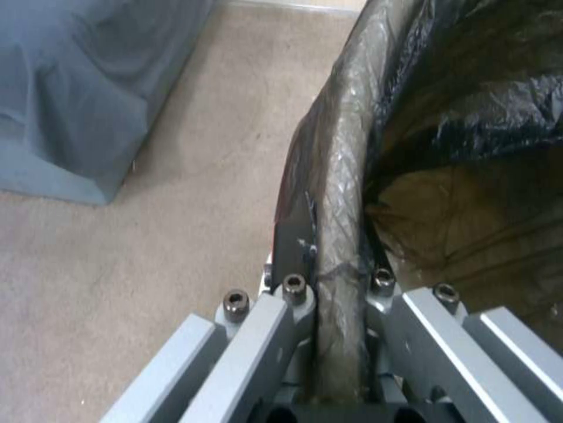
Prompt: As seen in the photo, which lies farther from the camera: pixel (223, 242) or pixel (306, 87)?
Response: Pixel (306, 87)

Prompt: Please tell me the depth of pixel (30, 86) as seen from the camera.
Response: 39.9cm

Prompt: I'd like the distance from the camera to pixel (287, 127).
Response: 75.9cm

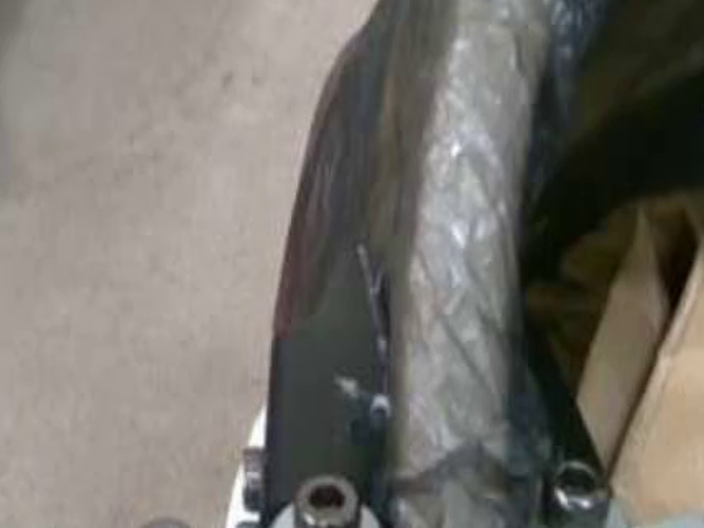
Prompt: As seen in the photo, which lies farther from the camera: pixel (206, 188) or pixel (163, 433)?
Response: Pixel (206, 188)

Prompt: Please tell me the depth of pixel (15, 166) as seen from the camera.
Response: 66.5cm

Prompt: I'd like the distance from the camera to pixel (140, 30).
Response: 76.3cm

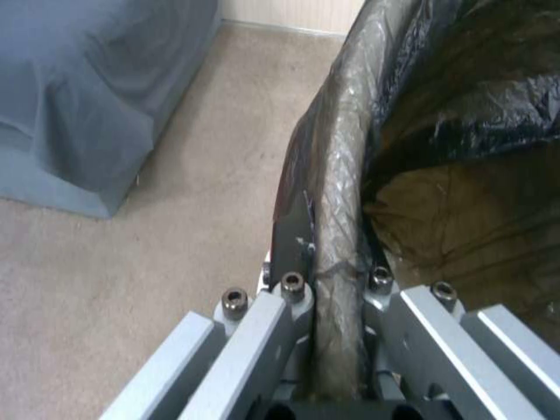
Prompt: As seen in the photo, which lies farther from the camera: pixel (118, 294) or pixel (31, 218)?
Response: Pixel (31, 218)

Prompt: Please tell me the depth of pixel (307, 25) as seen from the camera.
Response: 107.5cm

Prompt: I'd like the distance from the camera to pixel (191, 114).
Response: 82.5cm

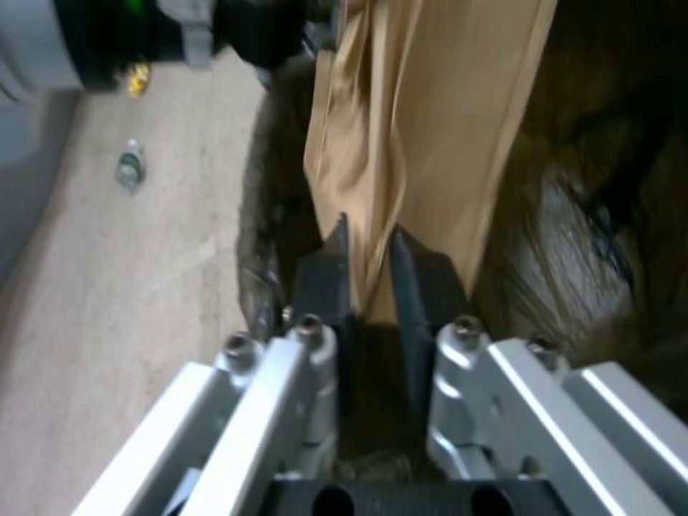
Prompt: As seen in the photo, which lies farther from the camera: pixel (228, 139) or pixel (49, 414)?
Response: Pixel (228, 139)

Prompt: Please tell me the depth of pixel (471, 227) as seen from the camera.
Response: 14.5cm

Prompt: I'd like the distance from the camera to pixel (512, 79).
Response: 13.4cm

